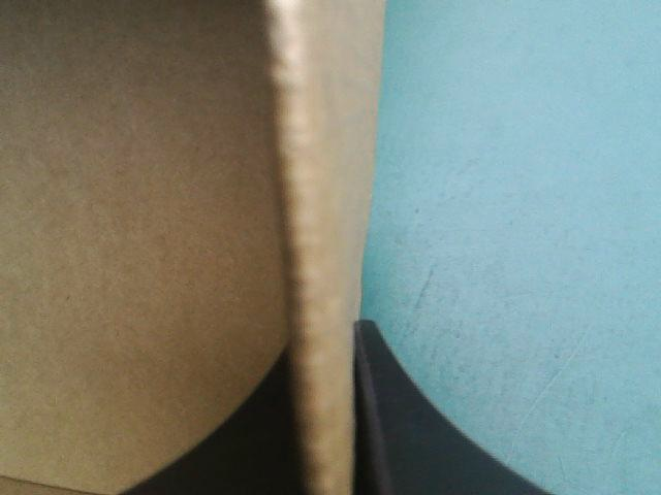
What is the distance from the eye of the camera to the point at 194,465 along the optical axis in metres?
0.064

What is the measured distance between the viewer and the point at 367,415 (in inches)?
3.16

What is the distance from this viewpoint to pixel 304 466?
6.5 cm

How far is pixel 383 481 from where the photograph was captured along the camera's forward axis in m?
0.062

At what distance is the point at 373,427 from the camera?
7.6 cm

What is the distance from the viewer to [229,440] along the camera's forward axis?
71 millimetres

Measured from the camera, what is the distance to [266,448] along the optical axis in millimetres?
70
